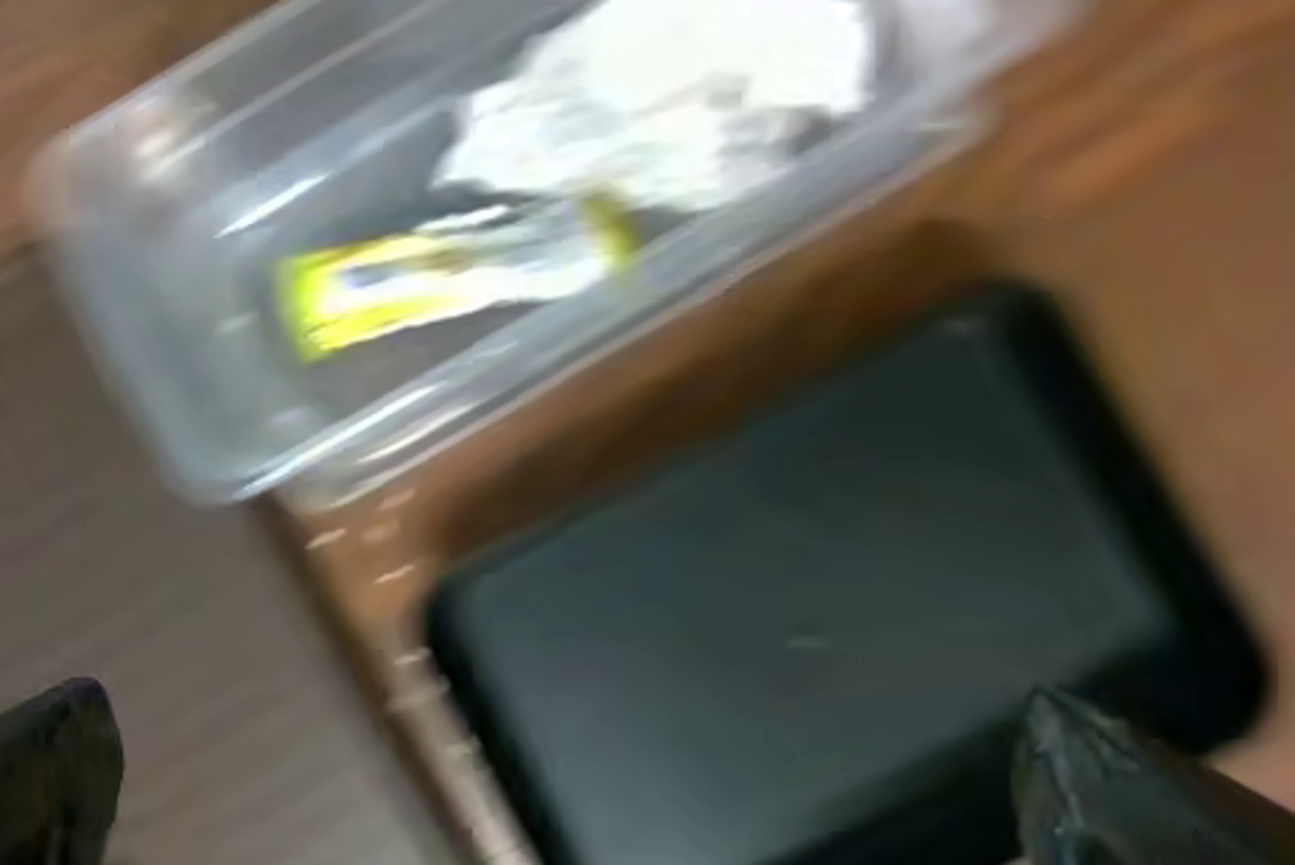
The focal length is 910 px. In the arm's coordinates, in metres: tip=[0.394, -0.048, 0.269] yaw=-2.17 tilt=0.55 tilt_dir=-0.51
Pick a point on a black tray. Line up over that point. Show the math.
Black tray: at (745, 656)
Where the gripper would land: (594, 603)
Offset right in the picture ≈ 0.061 m
Offset up in the picture ≈ -0.020 m
Picture right, in the arm's axes = (cos(yaw), sin(yaw)) = (cos(-2.17), sin(-2.17)) = (-0.564, -0.826)
Picture up, in the arm's axes = (-sin(yaw), cos(yaw)) = (0.826, -0.564)
Move = offset right × picture right + offset up × picture up = 0.061 × (-0.564, -0.826) + (-0.020) × (0.826, -0.564) = (-0.051, -0.039) m
Goal = tip + move = (0.394, -0.048) + (-0.051, -0.039) = (0.343, -0.087) m
Length of the move = √((-0.051)² + (-0.039)²) = 0.064 m
Lined up before moving (within 0.02 m)? 0.064 ≥ 0.02, so no
